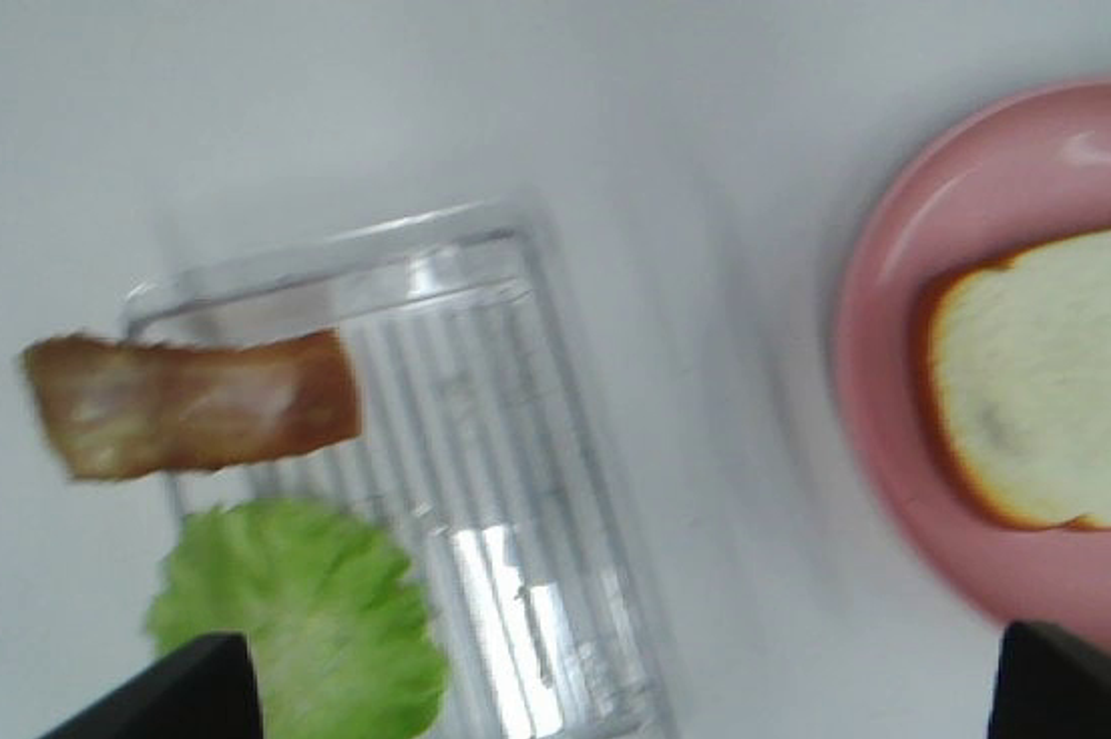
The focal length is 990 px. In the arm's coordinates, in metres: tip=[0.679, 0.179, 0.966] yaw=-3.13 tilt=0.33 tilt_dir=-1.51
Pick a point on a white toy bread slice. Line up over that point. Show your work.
White toy bread slice: pixel (1099, 362)
Where the gripper would land: (623, 506)
Error right in the picture: about 0.156 m
Error up in the picture: about 0.052 m
Picture right, in the arm's axes = (cos(yaw), sin(yaw)) = (cos(-3.13), sin(-3.13)) = (-1.000, -0.012)
Picture up, in the arm's axes = (-sin(yaw), cos(yaw)) = (0.012, -1.000)
Move = error right * picture right + error up * picture up = 0.156 * (-1.000, -0.012) + 0.052 * (0.012, -1.000) = (-0.155, -0.054) m
Target = tip + move = (0.679, 0.179) + (-0.155, -0.054) = (0.524, 0.125) m
Distance to move = sqrt((-0.155)^2 + (-0.054)^2) = 0.164 m
Lined up before the move (within 0.02 m)? 0.164 >= 0.02, so no
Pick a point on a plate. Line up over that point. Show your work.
Plate: pixel (1103, 151)
Where the gripper would land: (623, 506)
Error right in the picture: about 0.164 m
Error up in the picture: about 0.126 m
Picture right, in the arm's axes = (cos(yaw), sin(yaw)) = (cos(-3.13), sin(-3.13)) = (-1.000, -0.012)
Picture up, in the arm's axes = (-sin(yaw), cos(yaw)) = (0.012, -1.000)
Move = error right * picture right + error up * picture up = 0.164 * (-1.000, -0.012) + 0.126 * (0.012, -1.000) = (-0.162, -0.128) m
Target = tip + move = (0.679, 0.179) + (-0.162, -0.128) = (0.517, 0.051) m
Distance to move = sqrt((-0.162)^2 + (-0.128)^2) = 0.206 m
Lined up before the move (within 0.02 m)? 0.206 >= 0.02, so no
